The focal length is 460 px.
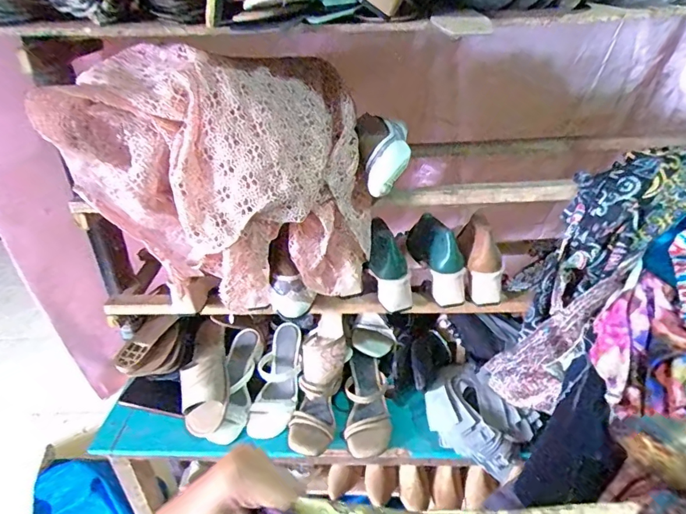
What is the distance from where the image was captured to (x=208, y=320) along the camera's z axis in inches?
38.04

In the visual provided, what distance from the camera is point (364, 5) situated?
0.530 meters

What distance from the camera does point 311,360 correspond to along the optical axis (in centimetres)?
89.2

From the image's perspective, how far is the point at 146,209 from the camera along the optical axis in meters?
0.623

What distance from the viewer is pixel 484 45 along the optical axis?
95.0cm

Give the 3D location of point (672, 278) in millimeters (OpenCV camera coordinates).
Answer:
(385, 25, 536)

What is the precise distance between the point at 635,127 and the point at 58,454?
1.806 meters

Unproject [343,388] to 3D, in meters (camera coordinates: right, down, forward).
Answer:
(0.001, 0.261, 0.909)

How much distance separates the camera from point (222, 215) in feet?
1.897

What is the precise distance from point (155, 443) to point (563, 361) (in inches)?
28.96

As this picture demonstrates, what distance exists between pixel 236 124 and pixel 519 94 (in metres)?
0.720

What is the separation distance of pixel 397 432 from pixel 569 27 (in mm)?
884

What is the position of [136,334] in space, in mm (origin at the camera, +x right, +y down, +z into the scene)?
(-414, 156, 922)

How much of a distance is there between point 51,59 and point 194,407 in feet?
2.071

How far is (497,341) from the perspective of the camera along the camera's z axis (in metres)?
0.848

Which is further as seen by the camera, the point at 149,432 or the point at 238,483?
the point at 149,432

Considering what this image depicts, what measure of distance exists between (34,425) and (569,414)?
1.701 metres

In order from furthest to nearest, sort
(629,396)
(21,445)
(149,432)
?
(21,445) > (149,432) > (629,396)

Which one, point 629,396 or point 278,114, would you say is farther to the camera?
point 278,114

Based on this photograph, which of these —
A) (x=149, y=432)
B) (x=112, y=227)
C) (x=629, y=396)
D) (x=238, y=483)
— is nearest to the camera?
(x=238, y=483)

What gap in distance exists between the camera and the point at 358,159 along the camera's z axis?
2.189 ft

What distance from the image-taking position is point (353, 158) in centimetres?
65.8

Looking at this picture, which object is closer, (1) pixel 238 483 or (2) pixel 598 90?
(1) pixel 238 483
